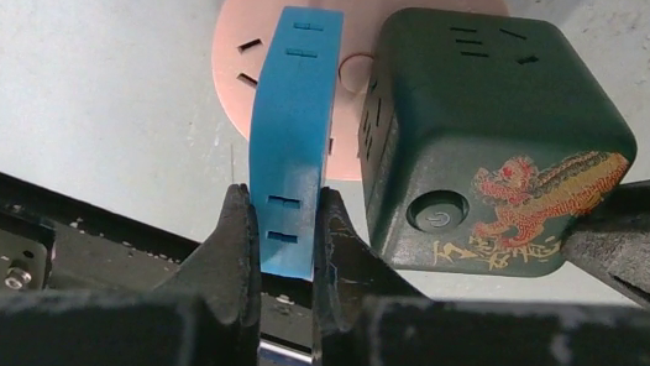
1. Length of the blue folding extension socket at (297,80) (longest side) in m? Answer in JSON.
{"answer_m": 0.067}
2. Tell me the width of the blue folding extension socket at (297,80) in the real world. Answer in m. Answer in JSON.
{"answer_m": 0.016}
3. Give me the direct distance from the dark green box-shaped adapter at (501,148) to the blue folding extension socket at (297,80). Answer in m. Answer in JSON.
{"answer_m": 0.048}
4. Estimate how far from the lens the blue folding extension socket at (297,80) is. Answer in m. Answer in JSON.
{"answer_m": 0.115}
